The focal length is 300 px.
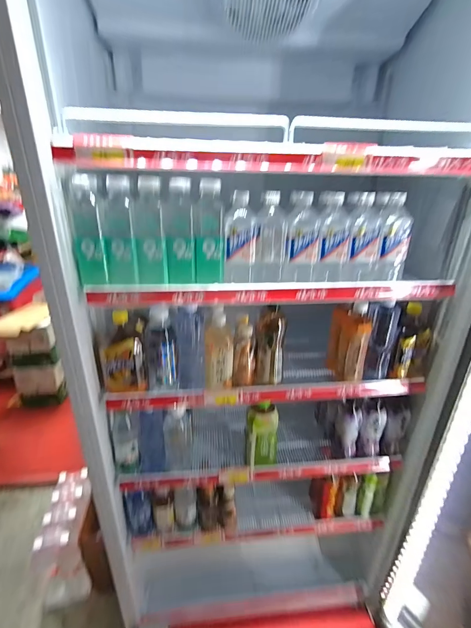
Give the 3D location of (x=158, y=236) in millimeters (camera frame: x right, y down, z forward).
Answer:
(-147, -148, 580)

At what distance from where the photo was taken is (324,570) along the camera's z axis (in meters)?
1.107

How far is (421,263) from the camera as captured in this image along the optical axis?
2.540 ft

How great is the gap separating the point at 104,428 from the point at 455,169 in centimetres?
92.1

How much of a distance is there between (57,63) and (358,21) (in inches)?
28.68

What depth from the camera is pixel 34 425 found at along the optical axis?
2.377 metres

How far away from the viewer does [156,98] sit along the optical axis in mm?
886

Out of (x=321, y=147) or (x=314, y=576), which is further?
(x=314, y=576)

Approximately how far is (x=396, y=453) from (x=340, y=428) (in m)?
0.186

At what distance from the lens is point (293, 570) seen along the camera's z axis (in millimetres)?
1111

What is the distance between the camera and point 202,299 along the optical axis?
618mm

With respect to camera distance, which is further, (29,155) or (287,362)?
(287,362)

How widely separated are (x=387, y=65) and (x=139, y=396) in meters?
1.112

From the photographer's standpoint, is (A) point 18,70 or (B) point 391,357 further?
(B) point 391,357

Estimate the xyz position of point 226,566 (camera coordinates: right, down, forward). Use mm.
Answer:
(-31, 915, 1099)

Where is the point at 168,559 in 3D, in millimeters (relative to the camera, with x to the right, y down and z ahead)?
(-235, 861, 1063)

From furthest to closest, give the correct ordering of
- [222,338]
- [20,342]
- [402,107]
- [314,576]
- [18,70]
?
[20,342], [314,576], [402,107], [222,338], [18,70]

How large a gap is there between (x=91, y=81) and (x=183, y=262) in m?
0.538

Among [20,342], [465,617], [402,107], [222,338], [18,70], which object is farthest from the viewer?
[20,342]

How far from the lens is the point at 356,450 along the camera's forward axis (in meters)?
0.846

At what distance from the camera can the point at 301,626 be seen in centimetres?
106.2

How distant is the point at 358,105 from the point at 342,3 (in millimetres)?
294

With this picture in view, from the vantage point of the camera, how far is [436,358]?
72.6cm
